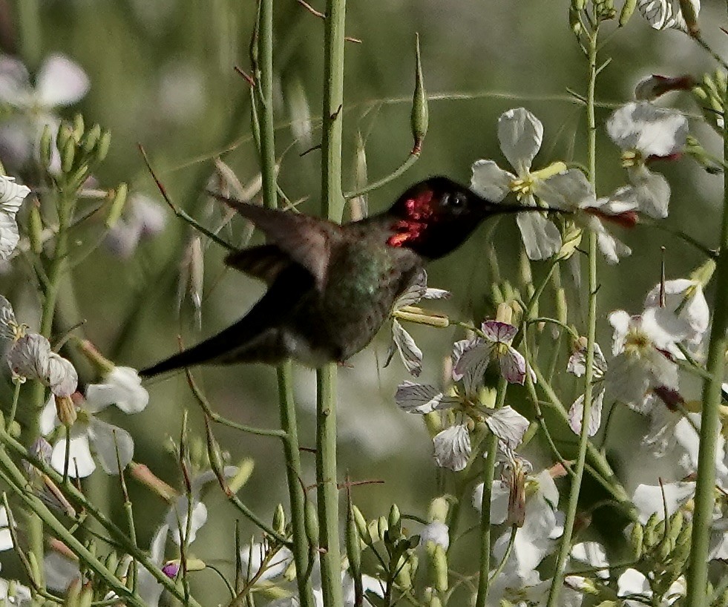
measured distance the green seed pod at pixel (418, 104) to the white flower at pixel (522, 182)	4 centimetres.
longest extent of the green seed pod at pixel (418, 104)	3 centimetres.
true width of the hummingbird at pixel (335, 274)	3 centimetres.
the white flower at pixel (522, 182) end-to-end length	4 centimetres.
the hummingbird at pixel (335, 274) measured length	10 centimetres.
